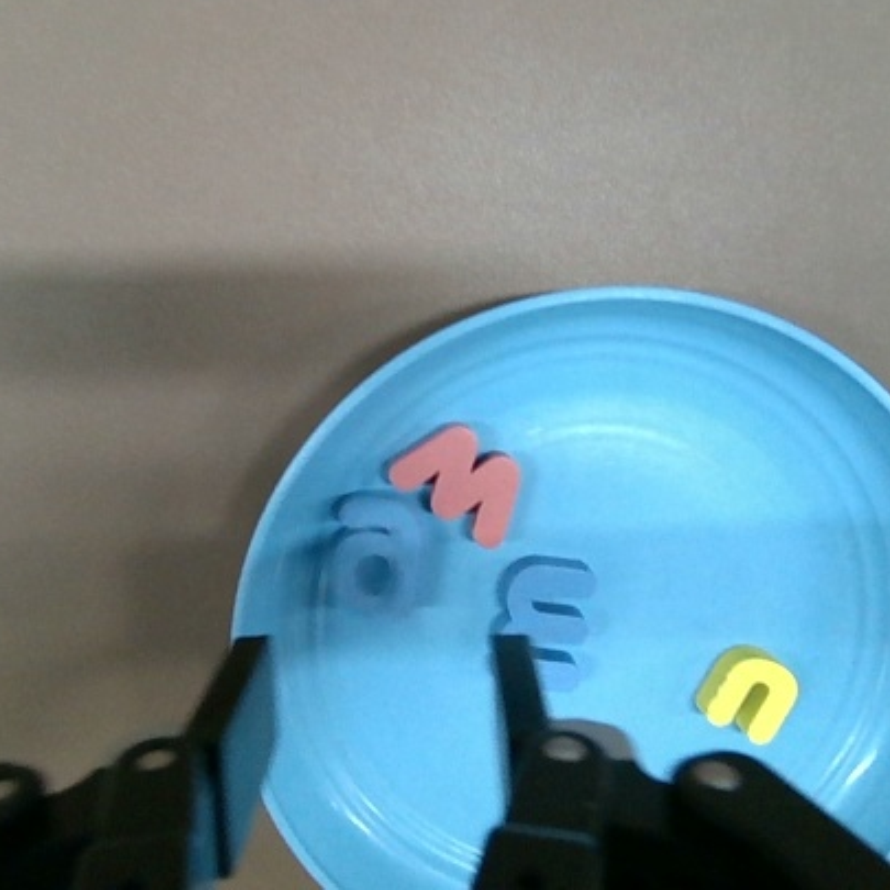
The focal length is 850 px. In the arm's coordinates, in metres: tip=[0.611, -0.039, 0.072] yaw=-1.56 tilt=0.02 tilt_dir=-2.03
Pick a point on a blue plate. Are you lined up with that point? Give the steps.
Blue plate: at (728, 488)
Where the gripper would land: (390, 556)
Gap right in the picture: about 0.093 m
Gap up in the picture: about 0.016 m
Picture right, in the arm's axes = (cos(yaw), sin(yaw)) = (cos(-1.56), sin(-1.56)) = (0.011, -1.000)
Picture up, in the arm's axes = (-sin(yaw), cos(yaw)) = (1.000, 0.011)
Move = gap right * picture right + gap up * picture up = 0.093 * (0.011, -1.000) + 0.016 * (1.000, 0.011) = (0.017, -0.093) m
Target = tip + move = (0.611, -0.039) + (0.017, -0.093) = (0.628, -0.132) m
Distance to move = sqrt(0.017^2 + (-0.093)^2) = 0.095 m
Lined up (within 0.02 m)? 0.095 >= 0.02, so no
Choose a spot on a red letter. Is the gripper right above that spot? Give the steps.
Red letter: at (469, 484)
Where the gripper would land: (390, 556)
Gap right in the picture: about 0.022 m
Gap up in the picture: about 0.020 m
Picture right, in the arm's axes = (cos(yaw), sin(yaw)) = (cos(-1.56), sin(-1.56)) = (0.011, -1.000)
Picture up, in the arm's axes = (-sin(yaw), cos(yaw)) = (1.000, 0.011)
Move = gap right * picture right + gap up * picture up = 0.022 * (0.011, -1.000) + 0.020 * (1.000, 0.011) = (0.020, -0.022) m
Target = tip + move = (0.611, -0.039) + (0.020, -0.022) = (0.631, -0.061) m
Distance to move = sqrt(0.020^2 + (-0.022)^2) = 0.030 m
Lined up (within 0.02 m)? 0.030 >= 0.02, so no
